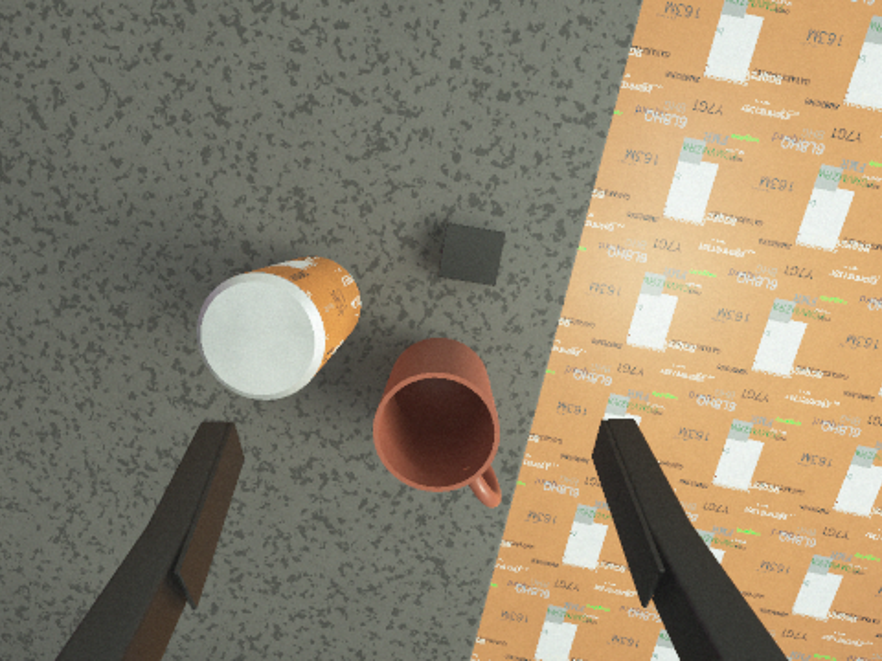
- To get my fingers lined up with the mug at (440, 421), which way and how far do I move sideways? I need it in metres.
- 0.018m right
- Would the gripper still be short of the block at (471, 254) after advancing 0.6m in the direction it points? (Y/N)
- N
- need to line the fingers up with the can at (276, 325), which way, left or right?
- Left
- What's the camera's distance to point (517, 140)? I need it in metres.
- 0.361m
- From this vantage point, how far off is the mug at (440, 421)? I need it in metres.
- 0.400m
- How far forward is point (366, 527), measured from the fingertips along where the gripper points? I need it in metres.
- 0.160m
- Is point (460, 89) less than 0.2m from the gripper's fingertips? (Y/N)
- N
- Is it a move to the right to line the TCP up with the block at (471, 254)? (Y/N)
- Y
